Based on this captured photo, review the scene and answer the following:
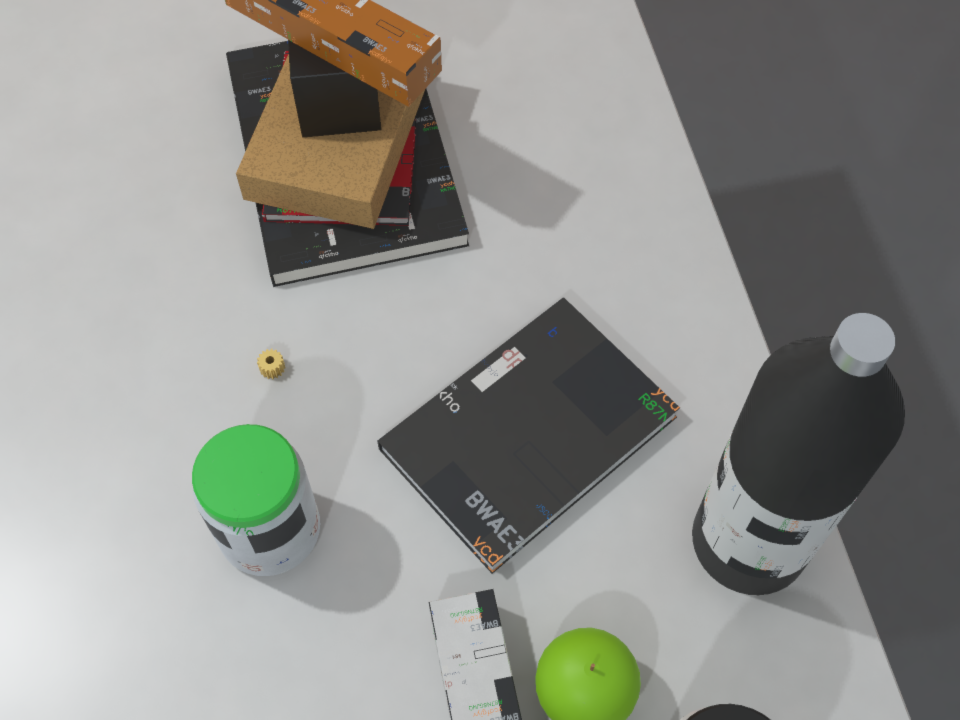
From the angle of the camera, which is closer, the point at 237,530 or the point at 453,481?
the point at 237,530

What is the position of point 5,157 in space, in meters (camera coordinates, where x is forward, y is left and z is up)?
(1.085, 0.422, 0.180)

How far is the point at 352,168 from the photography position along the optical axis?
39.16 inches

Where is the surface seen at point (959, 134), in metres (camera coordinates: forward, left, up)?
(2.032, -0.798, 0.375)

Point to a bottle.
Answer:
[799,455]

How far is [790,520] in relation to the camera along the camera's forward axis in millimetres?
763

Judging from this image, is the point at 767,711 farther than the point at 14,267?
No

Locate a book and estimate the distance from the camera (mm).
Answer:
[527, 432], 940 mm

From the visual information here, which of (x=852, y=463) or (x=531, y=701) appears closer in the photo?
(x=852, y=463)

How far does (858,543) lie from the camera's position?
169.6 centimetres

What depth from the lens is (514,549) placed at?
0.91m

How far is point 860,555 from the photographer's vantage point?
1688mm

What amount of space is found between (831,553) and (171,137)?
0.67 metres

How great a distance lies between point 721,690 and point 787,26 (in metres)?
1.56

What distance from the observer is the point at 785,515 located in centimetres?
75.9

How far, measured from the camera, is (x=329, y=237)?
102.2 cm

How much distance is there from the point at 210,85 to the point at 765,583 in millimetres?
662

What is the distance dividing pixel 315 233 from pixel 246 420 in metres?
0.17

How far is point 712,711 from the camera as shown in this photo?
72.3 centimetres
